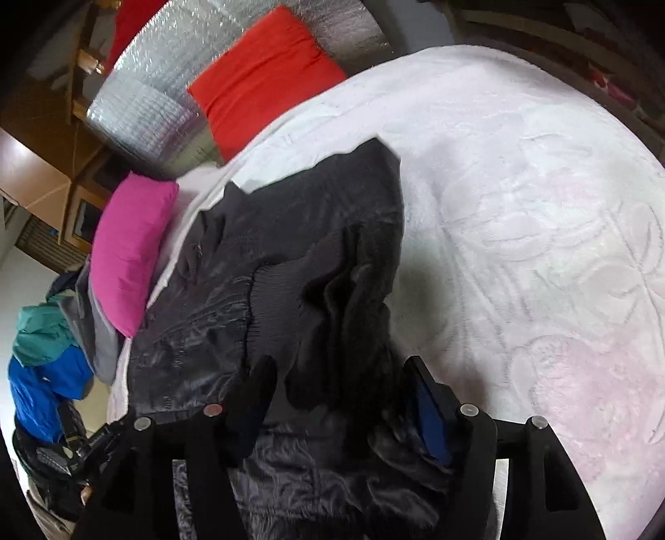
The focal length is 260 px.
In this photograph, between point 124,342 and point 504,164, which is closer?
point 504,164

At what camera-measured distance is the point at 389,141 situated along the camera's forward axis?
0.734 feet

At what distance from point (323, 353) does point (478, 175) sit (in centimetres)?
16.8

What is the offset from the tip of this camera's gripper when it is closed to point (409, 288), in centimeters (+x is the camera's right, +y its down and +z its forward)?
(4.7, -3.9, 3.3)

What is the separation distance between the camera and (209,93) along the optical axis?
51.0 centimetres

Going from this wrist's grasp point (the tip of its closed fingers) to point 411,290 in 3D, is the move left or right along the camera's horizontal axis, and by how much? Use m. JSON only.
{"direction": "right", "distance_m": 0.047}

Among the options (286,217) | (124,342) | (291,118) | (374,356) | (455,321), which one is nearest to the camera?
(374,356)

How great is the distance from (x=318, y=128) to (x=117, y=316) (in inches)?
22.49

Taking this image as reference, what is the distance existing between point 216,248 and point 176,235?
10.77 inches

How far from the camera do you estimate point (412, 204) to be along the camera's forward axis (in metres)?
0.182

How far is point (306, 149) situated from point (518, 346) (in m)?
0.321

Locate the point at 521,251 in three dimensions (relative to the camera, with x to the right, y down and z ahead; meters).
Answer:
(0.113, -0.025, 0.125)

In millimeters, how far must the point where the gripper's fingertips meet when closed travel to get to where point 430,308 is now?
66

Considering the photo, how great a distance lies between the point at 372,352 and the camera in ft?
0.364

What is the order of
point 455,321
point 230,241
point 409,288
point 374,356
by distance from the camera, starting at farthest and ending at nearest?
1. point 230,241
2. point 409,288
3. point 455,321
4. point 374,356

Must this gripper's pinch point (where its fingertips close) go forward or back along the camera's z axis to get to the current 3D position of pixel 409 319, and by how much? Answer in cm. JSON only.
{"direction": "forward", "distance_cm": 2.6}

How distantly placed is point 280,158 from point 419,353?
32.7 centimetres

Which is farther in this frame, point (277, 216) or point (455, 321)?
point (277, 216)

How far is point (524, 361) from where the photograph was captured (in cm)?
10.6

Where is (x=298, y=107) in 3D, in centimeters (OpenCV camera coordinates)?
(-7.6, -36.7, 40.9)

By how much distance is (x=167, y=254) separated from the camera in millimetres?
478

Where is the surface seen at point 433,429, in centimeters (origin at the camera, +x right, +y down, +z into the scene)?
(3.3, 4.6, 7.3)

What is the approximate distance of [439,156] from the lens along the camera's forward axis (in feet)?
0.602

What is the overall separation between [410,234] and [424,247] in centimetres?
1.6

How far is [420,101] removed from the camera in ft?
0.745

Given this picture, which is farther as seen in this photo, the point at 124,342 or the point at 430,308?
the point at 124,342

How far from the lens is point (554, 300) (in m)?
0.105
